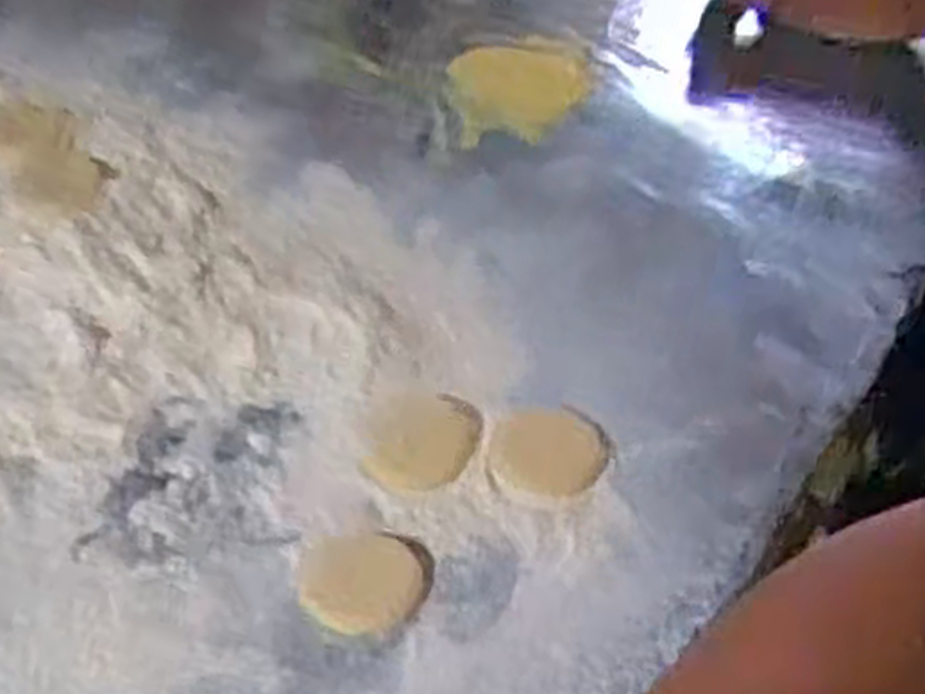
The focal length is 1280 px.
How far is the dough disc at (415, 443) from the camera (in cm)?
56.5
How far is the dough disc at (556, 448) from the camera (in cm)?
55.8
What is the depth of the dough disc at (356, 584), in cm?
52.2
